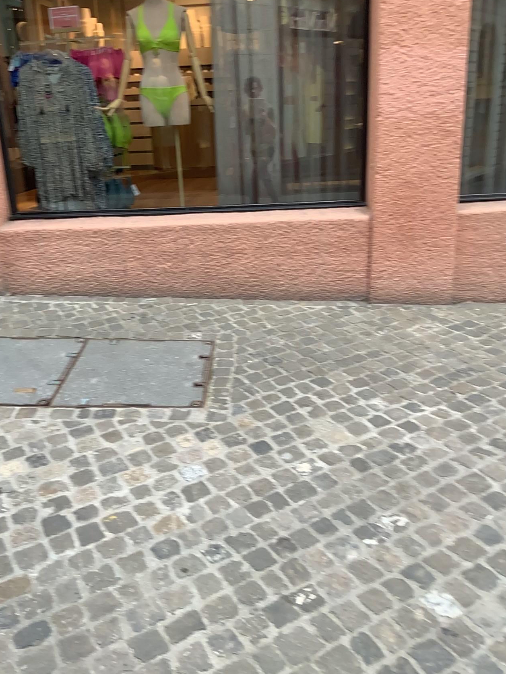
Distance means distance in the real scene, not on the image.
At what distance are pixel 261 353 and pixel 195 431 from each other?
800 millimetres

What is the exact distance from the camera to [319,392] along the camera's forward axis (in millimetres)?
3000

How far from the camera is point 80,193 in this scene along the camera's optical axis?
4.45 metres

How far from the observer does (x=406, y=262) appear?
13.2ft

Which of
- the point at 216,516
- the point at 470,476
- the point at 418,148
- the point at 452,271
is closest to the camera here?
the point at 216,516

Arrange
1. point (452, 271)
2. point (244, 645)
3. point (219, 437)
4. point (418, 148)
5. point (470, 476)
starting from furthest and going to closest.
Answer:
point (452, 271)
point (418, 148)
point (219, 437)
point (470, 476)
point (244, 645)

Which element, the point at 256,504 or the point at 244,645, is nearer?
the point at 244,645

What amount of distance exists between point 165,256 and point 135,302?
347 millimetres

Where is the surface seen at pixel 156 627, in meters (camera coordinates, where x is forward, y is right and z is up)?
(1.79, -0.27, -0.80)

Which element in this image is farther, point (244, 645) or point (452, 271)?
point (452, 271)

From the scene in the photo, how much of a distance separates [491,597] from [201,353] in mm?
1882

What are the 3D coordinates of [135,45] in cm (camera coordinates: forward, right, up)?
(410, -76, 189)

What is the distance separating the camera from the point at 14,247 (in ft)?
13.2

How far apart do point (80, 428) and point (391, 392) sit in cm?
141

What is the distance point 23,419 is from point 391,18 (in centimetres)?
285

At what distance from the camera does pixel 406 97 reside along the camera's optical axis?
366 cm

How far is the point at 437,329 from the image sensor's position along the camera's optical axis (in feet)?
12.1

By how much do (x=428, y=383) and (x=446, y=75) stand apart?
1.84 metres

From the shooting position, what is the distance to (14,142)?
4341 millimetres

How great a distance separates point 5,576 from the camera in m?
1.96

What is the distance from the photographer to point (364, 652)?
1.72 m

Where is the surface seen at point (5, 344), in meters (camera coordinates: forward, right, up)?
(3.44, -1.34, -0.04)

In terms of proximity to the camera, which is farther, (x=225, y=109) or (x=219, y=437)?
(x=225, y=109)
